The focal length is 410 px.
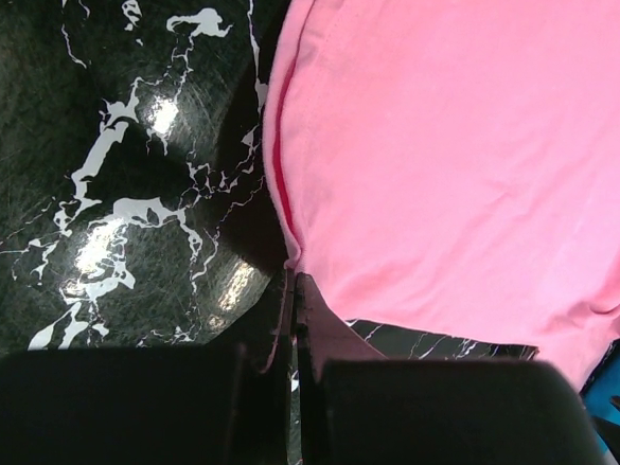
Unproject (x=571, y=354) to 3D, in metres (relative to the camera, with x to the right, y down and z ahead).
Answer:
(0.305, 0.142, 0.484)

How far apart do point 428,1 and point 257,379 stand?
0.204 metres

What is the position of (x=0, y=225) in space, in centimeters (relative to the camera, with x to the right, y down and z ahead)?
(-11.2, -0.3, 14.5)

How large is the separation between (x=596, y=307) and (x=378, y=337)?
304mm

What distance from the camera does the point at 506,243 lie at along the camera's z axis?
0.310 metres

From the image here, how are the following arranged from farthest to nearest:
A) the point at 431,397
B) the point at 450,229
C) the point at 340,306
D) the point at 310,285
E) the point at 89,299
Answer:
1. the point at 450,229
2. the point at 340,306
3. the point at 89,299
4. the point at 310,285
5. the point at 431,397

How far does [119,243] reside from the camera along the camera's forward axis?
0.169 metres

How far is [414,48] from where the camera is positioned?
0.654ft

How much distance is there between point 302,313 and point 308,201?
0.345ft

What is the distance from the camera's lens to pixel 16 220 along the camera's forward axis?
5.78 inches

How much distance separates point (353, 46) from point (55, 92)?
0.121m

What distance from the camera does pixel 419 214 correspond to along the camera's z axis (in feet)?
0.813

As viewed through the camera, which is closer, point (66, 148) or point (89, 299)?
point (66, 148)

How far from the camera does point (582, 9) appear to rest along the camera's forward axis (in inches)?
9.85

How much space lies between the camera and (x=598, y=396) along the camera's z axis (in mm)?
573

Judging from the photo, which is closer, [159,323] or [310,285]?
[310,285]

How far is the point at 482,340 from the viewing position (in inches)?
13.95

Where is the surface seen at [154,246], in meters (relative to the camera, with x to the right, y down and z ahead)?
(-0.068, 0.006, 0.177)

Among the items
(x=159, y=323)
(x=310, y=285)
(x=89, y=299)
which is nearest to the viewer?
(x=310, y=285)

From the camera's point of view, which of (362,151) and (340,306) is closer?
(362,151)

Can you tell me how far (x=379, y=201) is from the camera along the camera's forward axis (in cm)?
22.8

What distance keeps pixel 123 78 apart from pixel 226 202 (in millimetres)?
65

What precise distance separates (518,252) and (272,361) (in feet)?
1.002
